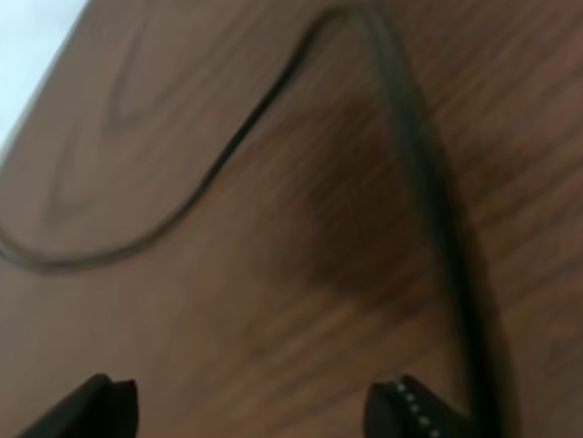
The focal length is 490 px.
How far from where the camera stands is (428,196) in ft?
0.636

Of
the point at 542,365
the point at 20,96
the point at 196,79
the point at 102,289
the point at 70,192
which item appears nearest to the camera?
the point at 542,365

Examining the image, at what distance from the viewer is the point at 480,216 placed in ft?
0.600

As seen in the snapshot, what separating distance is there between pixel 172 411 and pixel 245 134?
0.485 feet

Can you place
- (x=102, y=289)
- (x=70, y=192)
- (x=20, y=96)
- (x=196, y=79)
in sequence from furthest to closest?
(x=20, y=96) > (x=70, y=192) > (x=102, y=289) > (x=196, y=79)

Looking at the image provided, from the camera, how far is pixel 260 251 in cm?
23.4

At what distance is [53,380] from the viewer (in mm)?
311

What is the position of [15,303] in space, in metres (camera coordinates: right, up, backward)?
(-0.205, -0.062, -0.348)

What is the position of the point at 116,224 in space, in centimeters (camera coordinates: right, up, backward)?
(-10.8, -0.3, -29.5)

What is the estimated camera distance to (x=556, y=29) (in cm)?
17.7

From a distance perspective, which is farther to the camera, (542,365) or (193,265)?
(193,265)

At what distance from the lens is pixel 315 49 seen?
0.757 feet

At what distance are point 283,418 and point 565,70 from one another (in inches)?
6.81

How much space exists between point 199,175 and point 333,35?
0.097 metres

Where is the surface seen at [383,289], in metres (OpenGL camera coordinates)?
(0.036, -0.028, -0.199)

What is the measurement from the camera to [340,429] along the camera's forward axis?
0.658 feet

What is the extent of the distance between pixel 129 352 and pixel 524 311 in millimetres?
205

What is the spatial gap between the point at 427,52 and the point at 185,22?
0.148 meters

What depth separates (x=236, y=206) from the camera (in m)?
0.245

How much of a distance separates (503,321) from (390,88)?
100 millimetres

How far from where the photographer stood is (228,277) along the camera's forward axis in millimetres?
242

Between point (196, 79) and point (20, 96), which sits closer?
point (196, 79)

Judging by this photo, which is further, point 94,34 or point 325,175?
point 94,34
